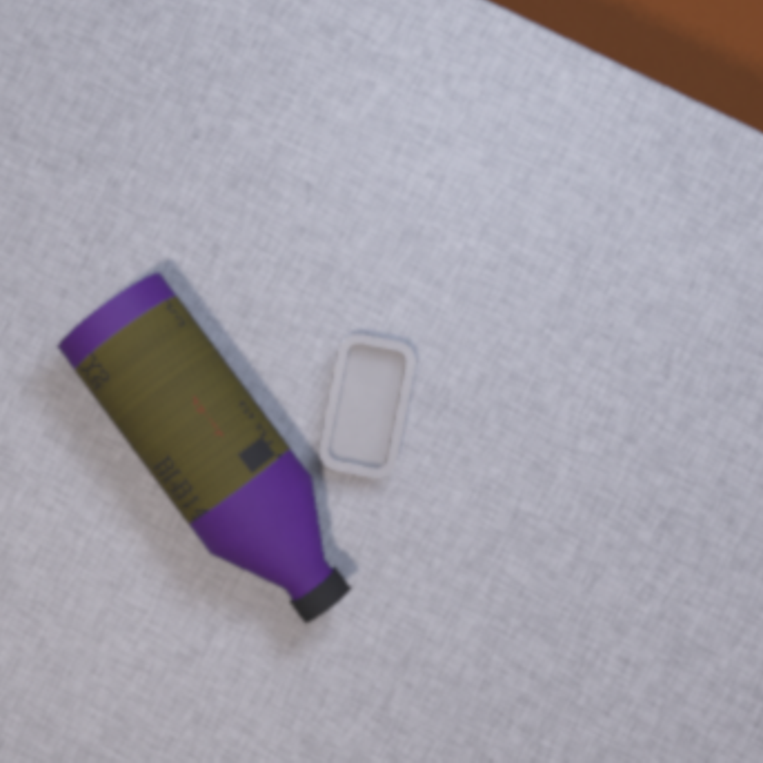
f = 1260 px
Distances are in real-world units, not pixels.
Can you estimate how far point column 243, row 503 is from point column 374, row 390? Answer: 106 millimeters
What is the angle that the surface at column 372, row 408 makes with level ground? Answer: 0°
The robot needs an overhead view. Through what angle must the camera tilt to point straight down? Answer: 5°
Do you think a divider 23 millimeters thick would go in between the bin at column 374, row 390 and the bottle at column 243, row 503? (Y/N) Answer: N
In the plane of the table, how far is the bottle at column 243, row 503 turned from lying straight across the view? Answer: 53°
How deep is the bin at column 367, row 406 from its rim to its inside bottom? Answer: 11 millimeters
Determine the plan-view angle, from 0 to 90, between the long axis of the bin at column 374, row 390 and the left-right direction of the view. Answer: 79°
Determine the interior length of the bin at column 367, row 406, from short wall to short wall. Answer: 63 millimeters
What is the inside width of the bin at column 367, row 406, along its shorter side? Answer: 31 millimeters
